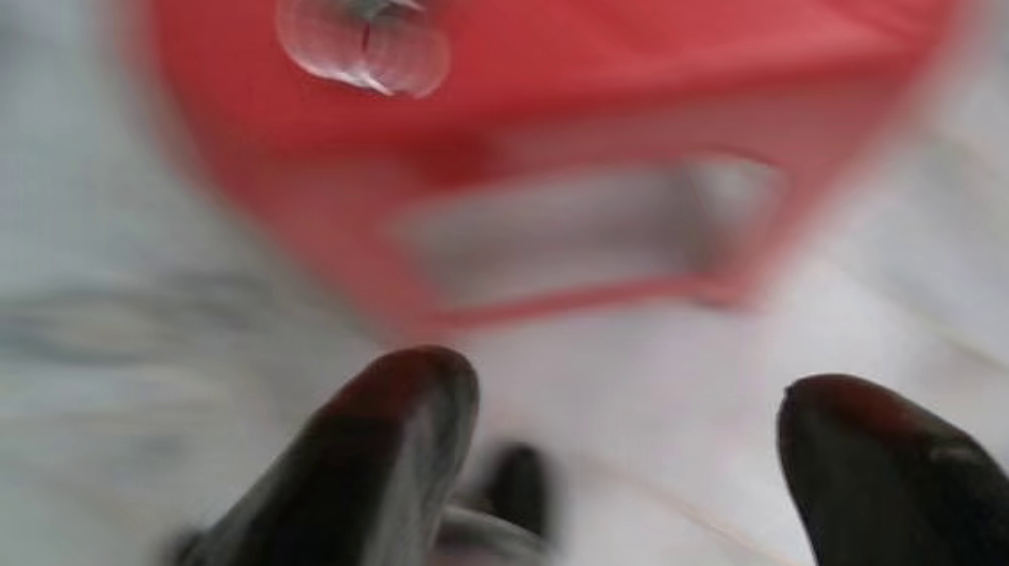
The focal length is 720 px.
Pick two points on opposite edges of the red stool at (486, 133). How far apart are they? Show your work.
Actual size ≈ 23.5 cm
Edge pixels: (190, 133), (876, 133)
Apparent size = 876 - 190 = 686 px
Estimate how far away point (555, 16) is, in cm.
21.0
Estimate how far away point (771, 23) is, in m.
0.212
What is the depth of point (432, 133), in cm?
21.1
